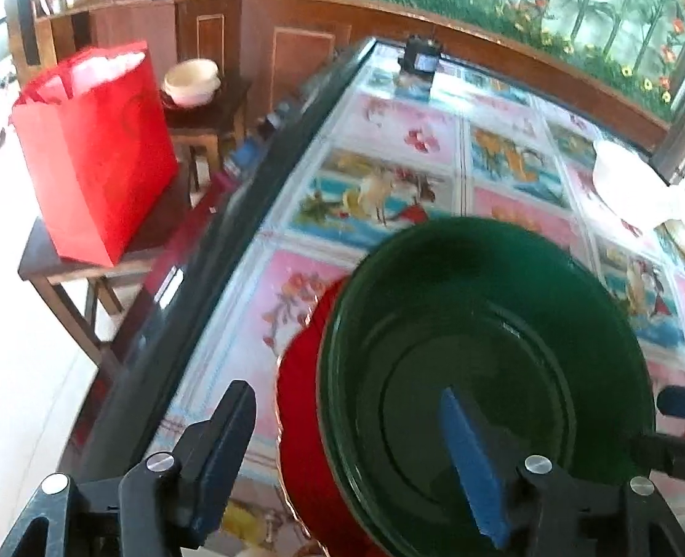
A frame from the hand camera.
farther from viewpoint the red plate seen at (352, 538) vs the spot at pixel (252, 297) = The spot at pixel (252, 297).
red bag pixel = (100, 150)
